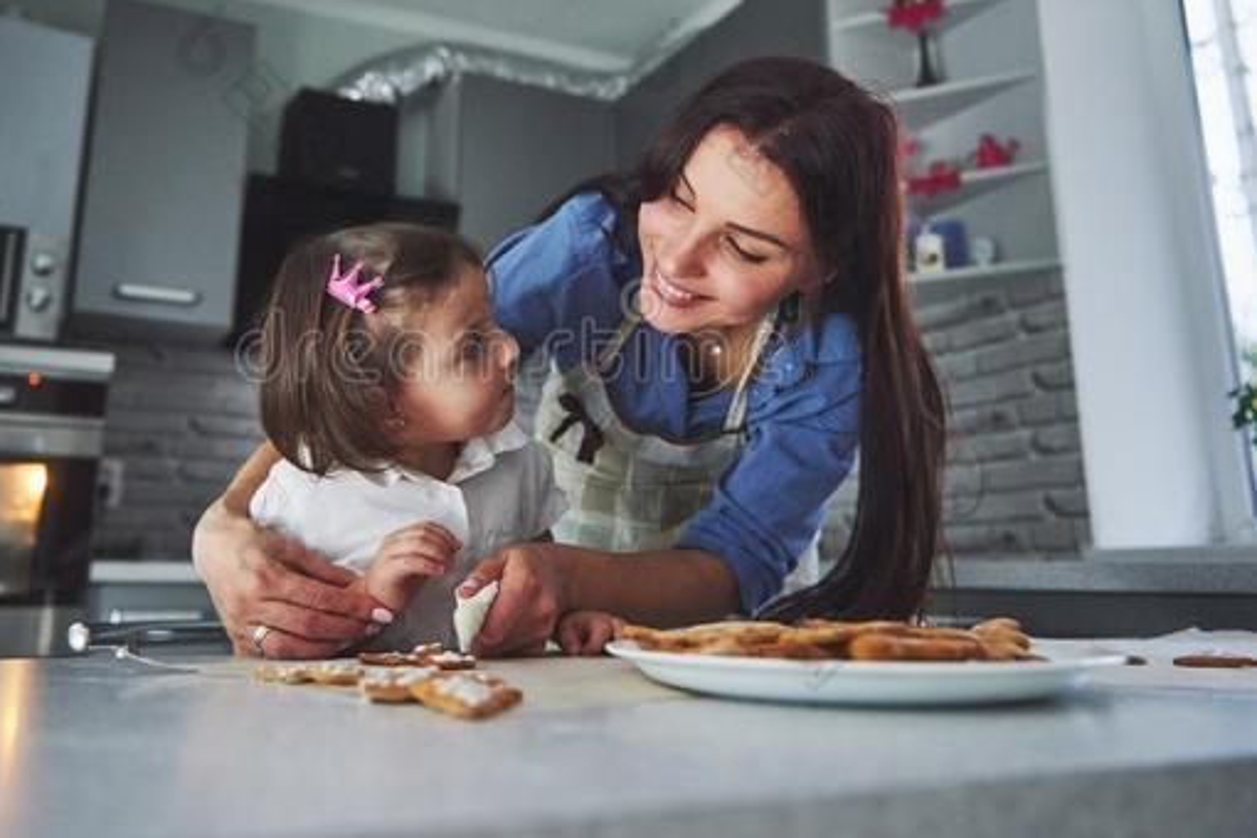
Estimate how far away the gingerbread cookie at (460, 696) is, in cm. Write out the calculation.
Edge pixels: (412, 690), (521, 701)
True size ≈ 4.0 cm
Size in pixels = √((521 - 412)² + (701 - 690)²) = 110 px
Focal length ≈ 1040 px
Depth = focal length · true size / size in pixels = 1040 · 4.0 / 110 = 37.8 cm
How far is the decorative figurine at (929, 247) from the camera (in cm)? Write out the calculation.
Edge pixels: (930, 226), (930, 273)
True size ≈ 9.5 cm
Size in pixels = 273 - 226 = 47 px
Depth = focal length · true size / size in pixels = 1040 · 9.5 / 47 = 210.2 cm
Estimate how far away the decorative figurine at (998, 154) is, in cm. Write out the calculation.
Edge pixels: (973, 151), (1018, 151)
True size ≈ 9.0 cm
Size in pixels = 1018 - 973 = 45 px
Depth = focal length · true size / size in pixels = 1040 · 9.0 / 45 = 208.0 cm
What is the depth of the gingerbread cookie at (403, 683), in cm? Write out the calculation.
Edge pixels: (360, 679), (433, 676)
True size ≈ 2.9 cm
Size in pixels = √((433 - 360)² + (679 - 676)²) = 73 px
Depth = focal length · true size / size in pixels = 1040 · 2.9 / 73 = 41.3 cm
